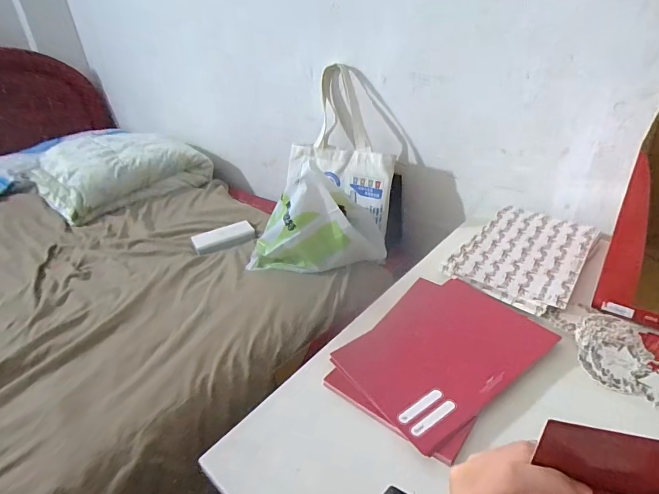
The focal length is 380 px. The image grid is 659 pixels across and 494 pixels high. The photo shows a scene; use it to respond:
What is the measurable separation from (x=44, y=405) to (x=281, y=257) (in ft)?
1.71

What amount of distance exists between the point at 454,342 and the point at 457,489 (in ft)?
1.03

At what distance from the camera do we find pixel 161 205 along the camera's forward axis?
1316mm

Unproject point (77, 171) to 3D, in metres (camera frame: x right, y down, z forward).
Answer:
(-0.856, -0.255, 1.297)

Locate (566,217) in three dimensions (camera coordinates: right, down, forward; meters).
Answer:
(0.482, -0.060, 0.776)

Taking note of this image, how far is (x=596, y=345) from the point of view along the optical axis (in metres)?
0.50

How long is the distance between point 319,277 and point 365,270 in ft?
0.37

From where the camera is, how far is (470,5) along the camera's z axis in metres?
0.74

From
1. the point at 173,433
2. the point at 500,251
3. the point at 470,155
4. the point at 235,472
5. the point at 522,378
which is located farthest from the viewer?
the point at 470,155

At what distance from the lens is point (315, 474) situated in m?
0.44

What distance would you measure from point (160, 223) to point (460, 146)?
3.001 ft

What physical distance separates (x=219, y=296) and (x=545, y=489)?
76.3 cm

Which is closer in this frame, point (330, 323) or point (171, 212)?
point (330, 323)

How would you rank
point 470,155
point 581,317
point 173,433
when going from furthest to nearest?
point 470,155 > point 173,433 > point 581,317

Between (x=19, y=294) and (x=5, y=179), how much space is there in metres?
0.76

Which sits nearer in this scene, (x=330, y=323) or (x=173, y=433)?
(x=173, y=433)

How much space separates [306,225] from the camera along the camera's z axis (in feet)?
2.77

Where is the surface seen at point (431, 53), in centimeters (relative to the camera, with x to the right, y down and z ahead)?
(22.3, -42.3, 83.4)

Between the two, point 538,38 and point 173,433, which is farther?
point 538,38

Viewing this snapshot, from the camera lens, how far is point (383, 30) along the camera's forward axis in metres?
0.86

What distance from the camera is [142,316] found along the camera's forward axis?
2.703 feet

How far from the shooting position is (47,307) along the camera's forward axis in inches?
33.72

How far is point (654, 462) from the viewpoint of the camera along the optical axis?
19.9 centimetres
